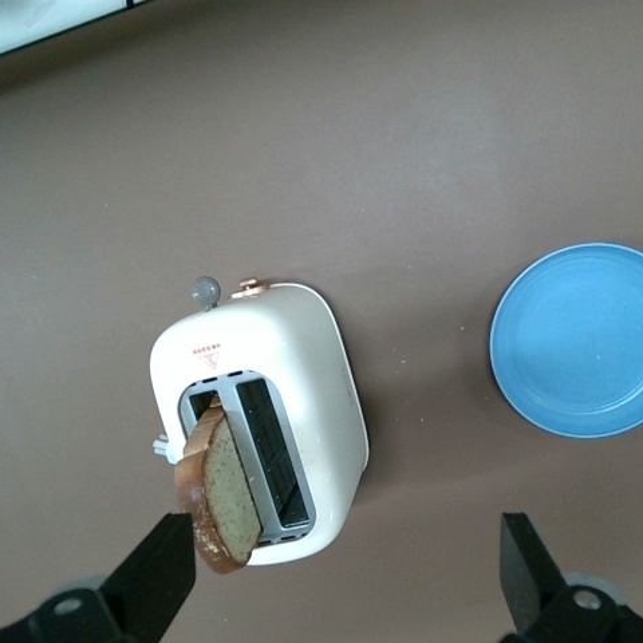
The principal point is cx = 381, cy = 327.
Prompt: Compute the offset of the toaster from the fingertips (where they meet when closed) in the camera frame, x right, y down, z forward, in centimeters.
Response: [-8.0, -4.3, 24.1]

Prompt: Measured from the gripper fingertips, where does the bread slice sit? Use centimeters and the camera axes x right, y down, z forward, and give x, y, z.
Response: [-11.0, 5.0, 20.3]

